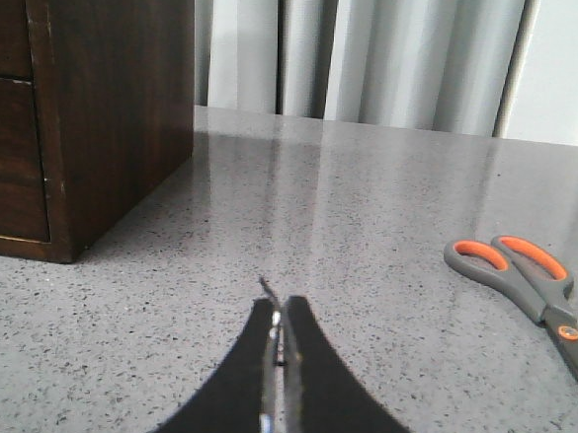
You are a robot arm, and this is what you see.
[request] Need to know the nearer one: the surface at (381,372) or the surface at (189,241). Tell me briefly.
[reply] The surface at (381,372), I think.
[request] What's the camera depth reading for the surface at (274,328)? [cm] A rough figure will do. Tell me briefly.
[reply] It's roughly 10 cm from the lens.
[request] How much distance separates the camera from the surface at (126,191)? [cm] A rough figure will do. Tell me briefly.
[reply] Somewhere near 38 cm.
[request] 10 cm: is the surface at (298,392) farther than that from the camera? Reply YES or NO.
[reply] NO.
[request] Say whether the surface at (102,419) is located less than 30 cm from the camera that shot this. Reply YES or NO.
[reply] YES.
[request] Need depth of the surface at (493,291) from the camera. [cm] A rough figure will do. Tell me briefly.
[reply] That's 33 cm.
